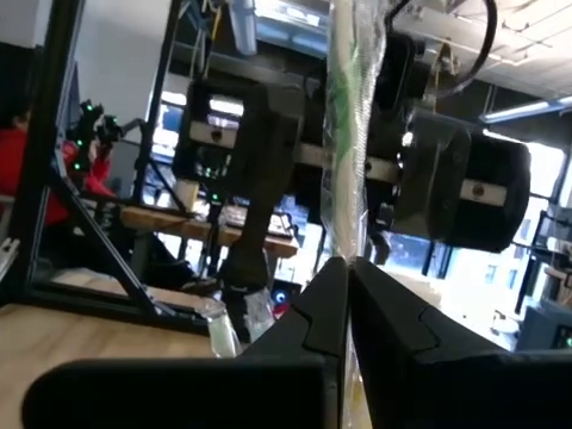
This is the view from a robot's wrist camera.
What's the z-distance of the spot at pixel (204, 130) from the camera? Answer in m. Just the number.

0.215

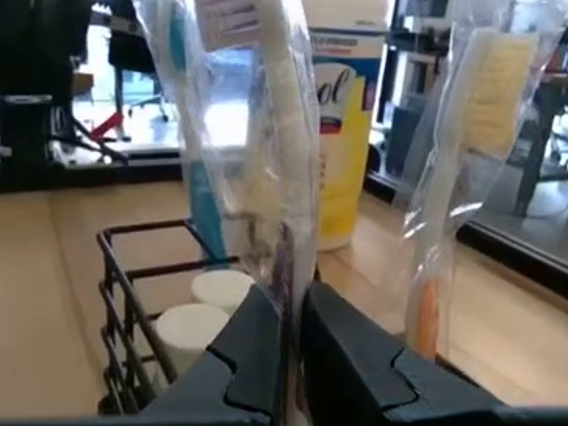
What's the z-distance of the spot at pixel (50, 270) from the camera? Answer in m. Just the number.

0.369

